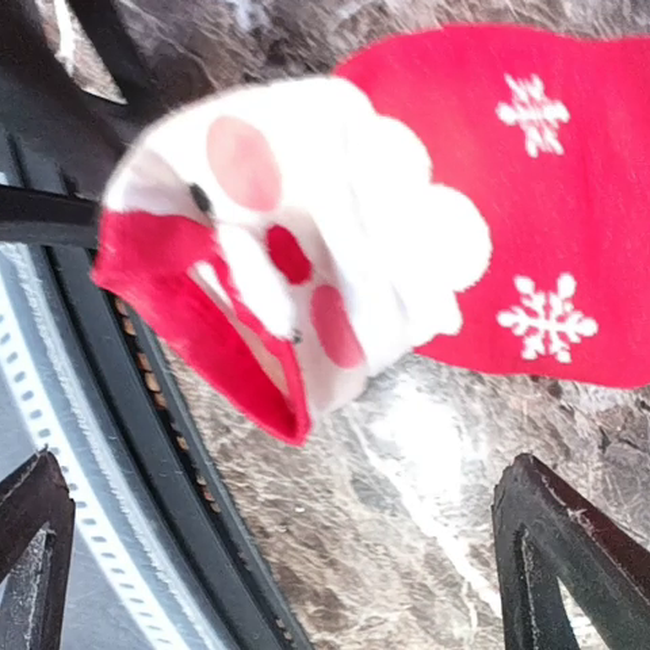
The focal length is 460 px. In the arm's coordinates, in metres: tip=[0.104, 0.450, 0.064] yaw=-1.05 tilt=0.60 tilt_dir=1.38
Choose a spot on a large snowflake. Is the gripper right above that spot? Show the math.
Large snowflake: at (546, 317)
Spot straight below the gripper: (363, 471)
Gap right in the picture ≈ 0.053 m
Gap up in the picture ≈ 0.052 m
Picture right, in the arm's axes = (cos(yaw), sin(yaw)) = (cos(-1.05), sin(-1.05)) = (0.498, -0.867)
Picture up, in the arm's axes = (-sin(yaw), cos(yaw)) = (0.867, 0.498)
Move = gap right × picture right + gap up × picture up = 0.053 × (0.498, -0.867) + 0.052 × (0.867, 0.498) = (0.071, -0.020) m
Target = tip + move = (0.104, 0.450) + (0.071, -0.020) = (0.175, 0.430) m
Length of the move = √(0.071² + (-0.020)²) = 0.074 m
Lined up (within 0.02 m)? 0.074 ≥ 0.02, so no
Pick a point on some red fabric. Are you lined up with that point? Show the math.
Red fabric: at (597, 213)
Spot straight below the gripper: (363, 471)
Gap right in the picture ≈ 0.067 m
Gap up in the picture ≈ 0.078 m
Picture right, in the arm's axes = (cos(yaw), sin(yaw)) = (cos(-1.05), sin(-1.05)) = (0.498, -0.867)
Picture up, in the arm's axes = (-sin(yaw), cos(yaw)) = (0.867, 0.498)
Move = gap right × picture right + gap up × picture up = 0.067 × (0.498, -0.867) + 0.078 × (0.867, 0.498) = (0.101, -0.019) m
Target = tip + move = (0.104, 0.450) + (0.101, -0.019) = (0.205, 0.431) m
Length of the move = √(0.101² + (-0.019)²) = 0.103 m
Lined up (within 0.02 m)? 0.103 ≥ 0.02, so no
